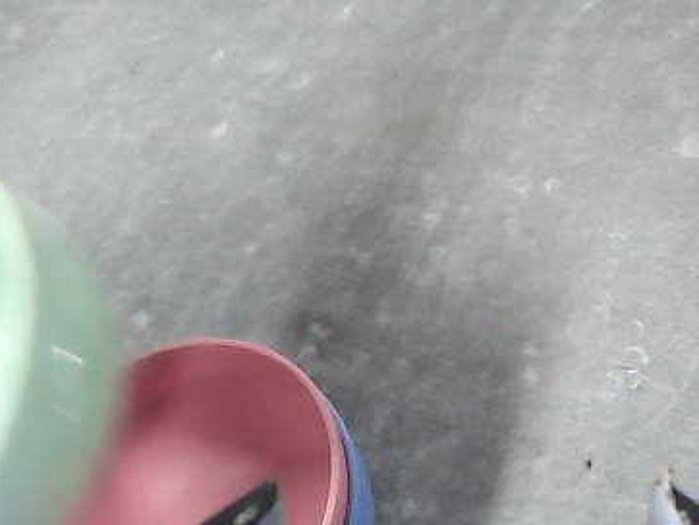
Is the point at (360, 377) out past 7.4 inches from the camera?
yes
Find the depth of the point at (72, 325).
~12 inches
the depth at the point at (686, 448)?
~14 inches
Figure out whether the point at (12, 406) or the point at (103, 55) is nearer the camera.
the point at (12, 406)
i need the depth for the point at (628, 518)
~14 inches
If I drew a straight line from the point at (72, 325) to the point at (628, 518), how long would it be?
~9 inches
